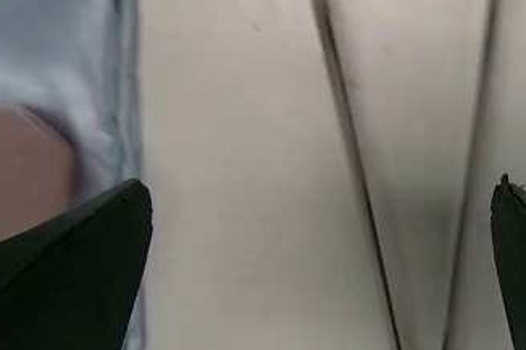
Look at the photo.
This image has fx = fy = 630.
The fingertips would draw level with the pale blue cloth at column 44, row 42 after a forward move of 5 inches.
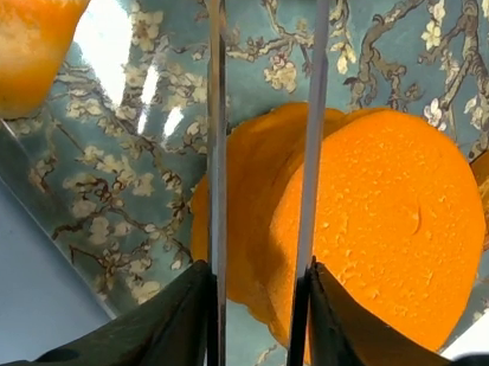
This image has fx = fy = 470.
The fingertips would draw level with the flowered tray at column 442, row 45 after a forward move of 7 inches.
